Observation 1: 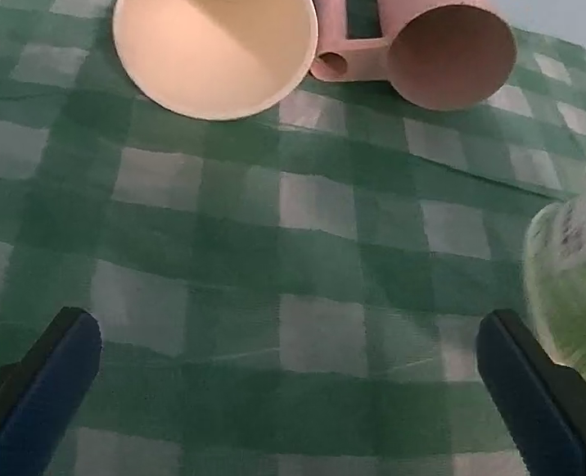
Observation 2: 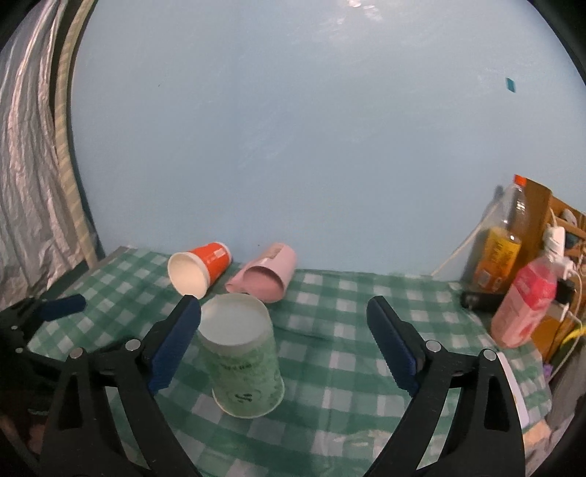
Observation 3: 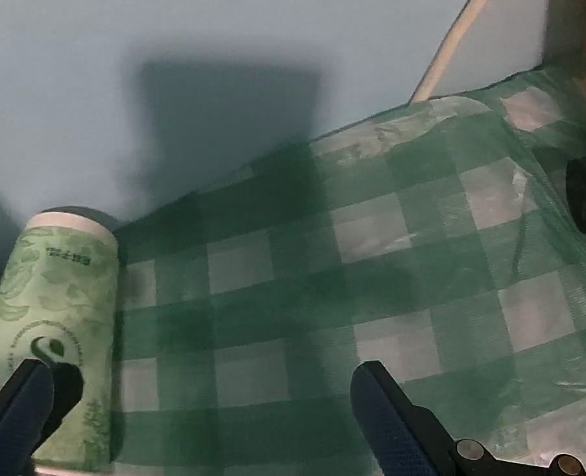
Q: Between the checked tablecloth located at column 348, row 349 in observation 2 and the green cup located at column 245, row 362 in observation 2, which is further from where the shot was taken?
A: the checked tablecloth
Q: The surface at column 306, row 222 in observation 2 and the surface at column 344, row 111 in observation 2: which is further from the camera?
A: the surface at column 306, row 222 in observation 2
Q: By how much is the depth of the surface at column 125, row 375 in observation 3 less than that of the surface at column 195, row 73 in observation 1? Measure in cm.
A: 3.1 cm
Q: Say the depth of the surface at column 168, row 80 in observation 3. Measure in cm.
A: 15.3 cm
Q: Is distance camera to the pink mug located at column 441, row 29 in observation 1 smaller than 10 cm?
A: no
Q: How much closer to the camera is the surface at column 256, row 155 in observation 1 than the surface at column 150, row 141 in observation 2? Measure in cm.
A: 16.7 cm
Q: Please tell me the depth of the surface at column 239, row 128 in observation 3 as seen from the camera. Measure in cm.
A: 19.2 cm
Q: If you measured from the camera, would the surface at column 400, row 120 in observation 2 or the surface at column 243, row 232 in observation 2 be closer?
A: the surface at column 400, row 120 in observation 2
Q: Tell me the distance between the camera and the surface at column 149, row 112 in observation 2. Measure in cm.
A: 36.5 cm
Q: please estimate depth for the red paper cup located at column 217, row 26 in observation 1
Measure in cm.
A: 23.2 cm
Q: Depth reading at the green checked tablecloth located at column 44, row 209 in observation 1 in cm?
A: 18.4 cm
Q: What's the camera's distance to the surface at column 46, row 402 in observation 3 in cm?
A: 8.8 cm
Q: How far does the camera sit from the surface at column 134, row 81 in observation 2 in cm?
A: 33.5 cm
